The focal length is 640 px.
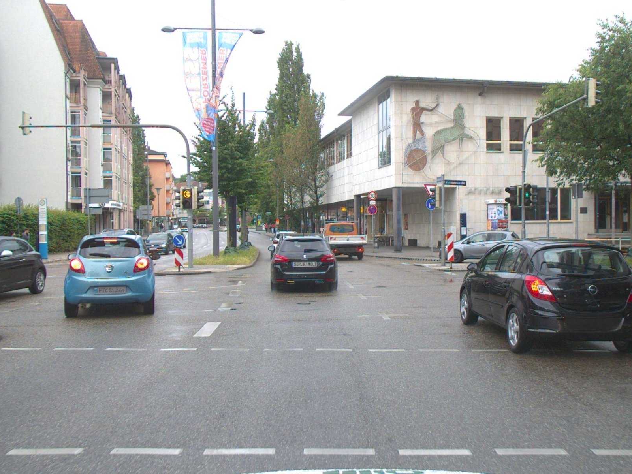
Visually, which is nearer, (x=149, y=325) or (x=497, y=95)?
(x=149, y=325)

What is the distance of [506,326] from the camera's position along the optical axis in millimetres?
9095

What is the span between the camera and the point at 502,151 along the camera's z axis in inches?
1569

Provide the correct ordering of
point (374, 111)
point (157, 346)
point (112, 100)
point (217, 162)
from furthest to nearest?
point (112, 100) > point (374, 111) > point (217, 162) > point (157, 346)

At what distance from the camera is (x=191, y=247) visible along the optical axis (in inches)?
1016

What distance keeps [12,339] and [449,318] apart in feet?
23.4

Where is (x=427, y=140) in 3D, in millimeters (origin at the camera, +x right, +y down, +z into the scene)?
(6795, -5649, 38784)

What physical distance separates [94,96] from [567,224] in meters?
47.1

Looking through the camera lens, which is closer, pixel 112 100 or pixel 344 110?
pixel 344 110

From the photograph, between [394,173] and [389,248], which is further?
[389,248]

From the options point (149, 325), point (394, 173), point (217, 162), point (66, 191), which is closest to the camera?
point (149, 325)

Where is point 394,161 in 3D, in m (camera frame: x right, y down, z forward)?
(4.75, -4.38, 38.57)

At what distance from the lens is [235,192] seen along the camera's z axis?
39.4m

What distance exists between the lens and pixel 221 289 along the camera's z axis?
1745cm

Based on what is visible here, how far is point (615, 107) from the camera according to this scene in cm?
2434

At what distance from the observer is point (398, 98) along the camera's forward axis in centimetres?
3843

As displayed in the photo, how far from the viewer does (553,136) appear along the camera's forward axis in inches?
1007

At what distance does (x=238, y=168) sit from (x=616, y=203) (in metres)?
26.8

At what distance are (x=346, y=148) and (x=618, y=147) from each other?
33093mm

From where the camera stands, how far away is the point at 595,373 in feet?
23.5

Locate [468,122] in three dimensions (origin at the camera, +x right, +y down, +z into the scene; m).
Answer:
(9.47, -6.79, 39.32)

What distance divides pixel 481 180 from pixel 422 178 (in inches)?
152

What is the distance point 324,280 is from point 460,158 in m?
25.6
